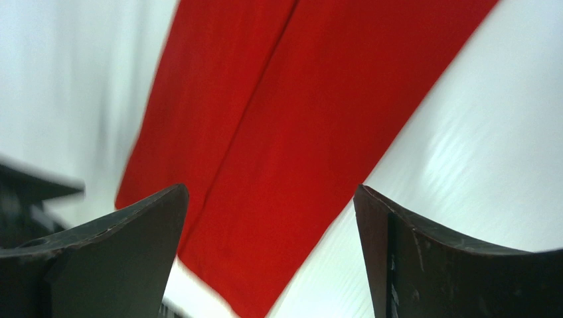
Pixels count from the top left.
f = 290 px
Compared with the surface at (443, 171), the surface at (226, 277) is farther from the lens by 10 cm.
Out of the surface at (94, 40) and the surface at (293, 122), closest to the camera is the surface at (293, 122).
Of the surface at (304, 24) and the surface at (127, 68), the lower depth value goes to the surface at (304, 24).
The surface at (534, 81) has a depth from the camera of 18 cm.
The distance from the surface at (304, 24) to the surface at (127, 68) is 20 cm.
In the real scene, the surface at (443, 171) and the surface at (94, 40) are separated by 37 cm, point to point.
